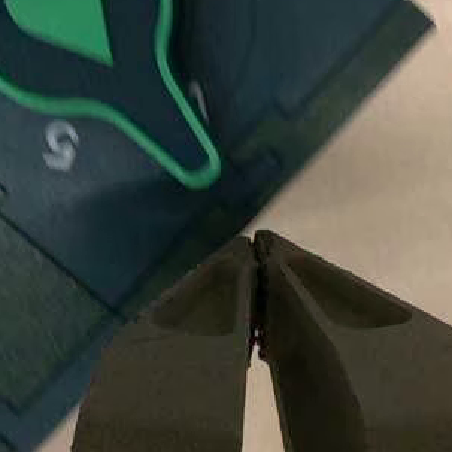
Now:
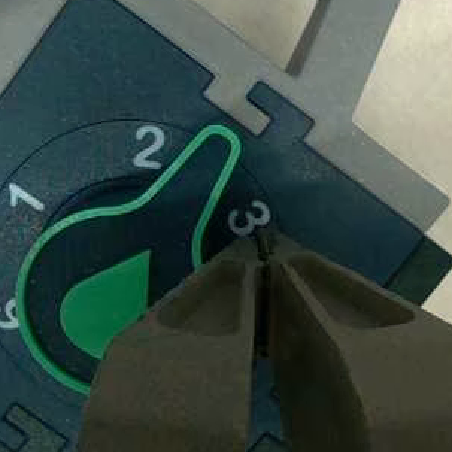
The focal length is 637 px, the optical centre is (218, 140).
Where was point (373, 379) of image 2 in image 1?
on the gripper
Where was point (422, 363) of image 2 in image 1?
on the gripper
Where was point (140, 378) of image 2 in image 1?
on the gripper
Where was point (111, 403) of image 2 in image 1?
on the gripper
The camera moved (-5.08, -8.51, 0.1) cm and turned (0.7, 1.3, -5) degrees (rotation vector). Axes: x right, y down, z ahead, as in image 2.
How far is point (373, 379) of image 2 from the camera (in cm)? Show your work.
Match in image 1: it moves with the camera, so can't triangulate
Depth by eye ~ 7.5 cm
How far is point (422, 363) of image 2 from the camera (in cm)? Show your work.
Match in image 1: it moves with the camera, so can't triangulate
Depth by eye ~ 7.8 cm
